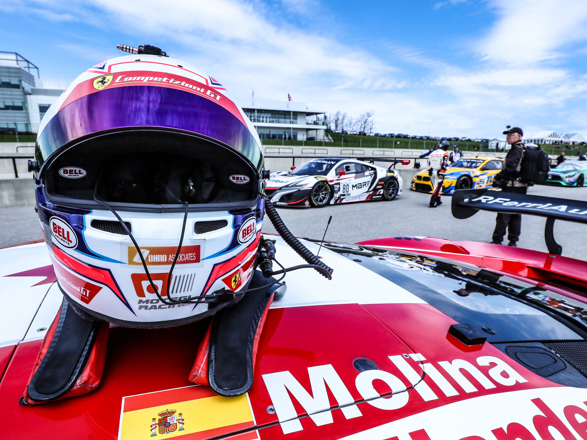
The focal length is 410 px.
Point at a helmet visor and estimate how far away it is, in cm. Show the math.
Position in the image: (147, 115)
Endpoints: (52, 117), (245, 122)
Size in the image = √((245 − 52)² + (122 − 117)²) = 193 px
Real size ≈ 20.9 cm
Distance = focal length × real size / size in the image = 410 × 20.9 / 193 = 44.4 cm
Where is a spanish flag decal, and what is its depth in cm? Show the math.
Position in the image: (181, 423)
Endpoints: (118, 433), (252, 414)
Size in the image = √((252 − 118)² + (433 − 414)²) = 135 px
Real size ≈ 13.4 cm
Distance = focal length × real size / size in the image = 410 × 13.4 / 135 = 40.7 cm
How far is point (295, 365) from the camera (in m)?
0.486
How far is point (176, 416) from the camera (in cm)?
41.3
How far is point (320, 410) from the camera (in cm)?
43.8
